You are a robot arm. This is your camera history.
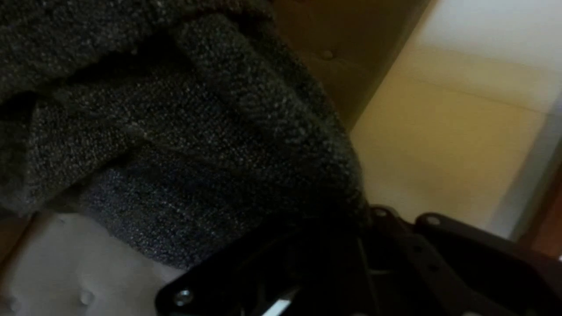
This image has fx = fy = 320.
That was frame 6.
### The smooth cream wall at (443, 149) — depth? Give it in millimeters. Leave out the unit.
508

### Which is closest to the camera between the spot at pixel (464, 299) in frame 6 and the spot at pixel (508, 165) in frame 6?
spot at pixel (464, 299) in frame 6

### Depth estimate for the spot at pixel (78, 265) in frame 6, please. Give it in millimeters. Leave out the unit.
532

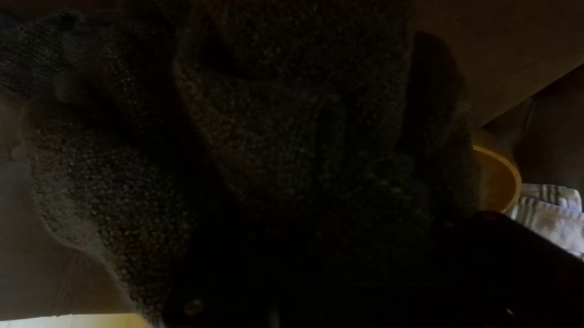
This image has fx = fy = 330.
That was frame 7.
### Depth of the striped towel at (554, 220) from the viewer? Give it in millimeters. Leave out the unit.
521

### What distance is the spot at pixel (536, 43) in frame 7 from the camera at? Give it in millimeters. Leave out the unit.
463

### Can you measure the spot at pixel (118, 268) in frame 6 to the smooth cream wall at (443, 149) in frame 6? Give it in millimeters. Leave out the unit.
558

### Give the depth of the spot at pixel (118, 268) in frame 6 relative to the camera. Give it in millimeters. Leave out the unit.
528

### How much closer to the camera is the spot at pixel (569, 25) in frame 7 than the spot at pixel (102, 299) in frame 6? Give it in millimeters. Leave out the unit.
84

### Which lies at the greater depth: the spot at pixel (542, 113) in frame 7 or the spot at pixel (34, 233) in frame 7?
spot at pixel (542, 113) in frame 7

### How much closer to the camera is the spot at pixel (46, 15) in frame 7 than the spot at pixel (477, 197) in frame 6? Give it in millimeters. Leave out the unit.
164

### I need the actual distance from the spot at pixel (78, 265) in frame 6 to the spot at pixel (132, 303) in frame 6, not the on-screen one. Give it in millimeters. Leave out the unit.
111

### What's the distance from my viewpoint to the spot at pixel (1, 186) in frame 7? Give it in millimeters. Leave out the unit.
417

